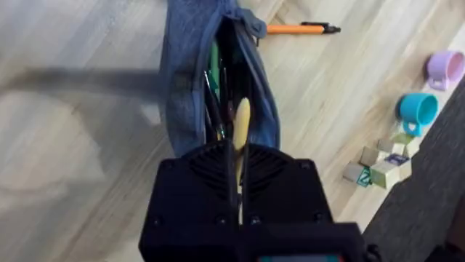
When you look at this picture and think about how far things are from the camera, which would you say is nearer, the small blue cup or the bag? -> bag
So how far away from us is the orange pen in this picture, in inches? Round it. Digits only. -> 14
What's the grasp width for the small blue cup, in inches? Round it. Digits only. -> 2
